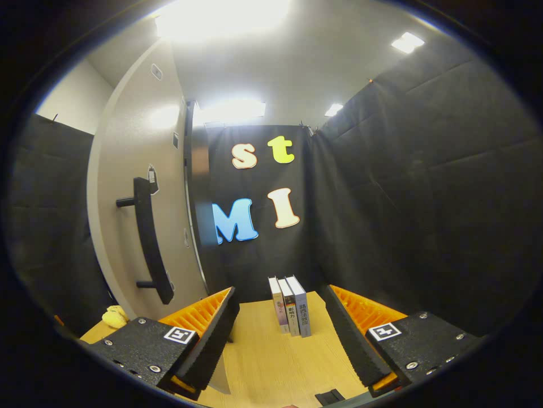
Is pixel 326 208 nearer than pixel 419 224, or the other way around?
pixel 419 224

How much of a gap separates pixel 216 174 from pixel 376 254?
1.14m

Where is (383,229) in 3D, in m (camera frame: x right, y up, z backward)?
(0.512, -0.129, -0.705)

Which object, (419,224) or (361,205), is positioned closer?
(419,224)

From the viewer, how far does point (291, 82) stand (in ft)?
6.69

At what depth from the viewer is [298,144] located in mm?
1402

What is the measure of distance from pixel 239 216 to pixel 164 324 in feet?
3.64

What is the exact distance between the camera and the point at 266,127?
140.9cm

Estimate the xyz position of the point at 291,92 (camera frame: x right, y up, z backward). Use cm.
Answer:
(28.4, 197.6, -232.1)

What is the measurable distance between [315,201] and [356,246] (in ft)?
1.51

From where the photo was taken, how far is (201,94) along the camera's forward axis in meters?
2.14

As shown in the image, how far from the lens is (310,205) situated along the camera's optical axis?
1.23 m

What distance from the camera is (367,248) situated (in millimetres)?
804

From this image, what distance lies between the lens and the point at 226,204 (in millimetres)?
1173

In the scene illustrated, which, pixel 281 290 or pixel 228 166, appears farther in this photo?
pixel 228 166

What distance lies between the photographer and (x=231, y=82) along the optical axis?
1.95 meters

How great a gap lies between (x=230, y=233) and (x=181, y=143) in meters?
0.82

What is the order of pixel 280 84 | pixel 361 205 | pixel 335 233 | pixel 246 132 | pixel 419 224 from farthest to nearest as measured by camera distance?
pixel 280 84 → pixel 246 132 → pixel 335 233 → pixel 361 205 → pixel 419 224

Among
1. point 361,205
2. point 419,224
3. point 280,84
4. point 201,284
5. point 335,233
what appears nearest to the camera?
point 201,284

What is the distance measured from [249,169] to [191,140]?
2.760 ft

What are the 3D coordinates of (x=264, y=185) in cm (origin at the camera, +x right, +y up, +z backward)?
(-4.9, 15.0, -125.2)

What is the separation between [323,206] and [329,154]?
0.41 m

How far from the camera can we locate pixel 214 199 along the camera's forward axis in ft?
3.83
